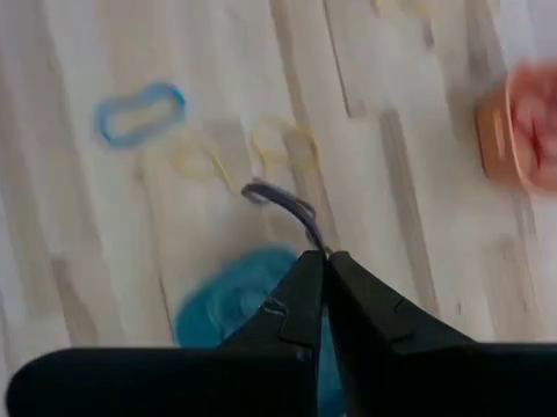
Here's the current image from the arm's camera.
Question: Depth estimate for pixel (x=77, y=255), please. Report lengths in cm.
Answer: 32.0 centimeters

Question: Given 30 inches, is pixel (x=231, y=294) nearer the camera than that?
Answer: yes

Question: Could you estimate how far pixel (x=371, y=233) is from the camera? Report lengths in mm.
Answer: 319 millimeters

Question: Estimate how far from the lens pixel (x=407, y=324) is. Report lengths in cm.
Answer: 6.4 centimeters

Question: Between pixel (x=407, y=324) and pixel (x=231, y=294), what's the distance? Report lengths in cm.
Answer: 25.2 centimeters

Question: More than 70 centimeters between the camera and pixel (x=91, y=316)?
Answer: no

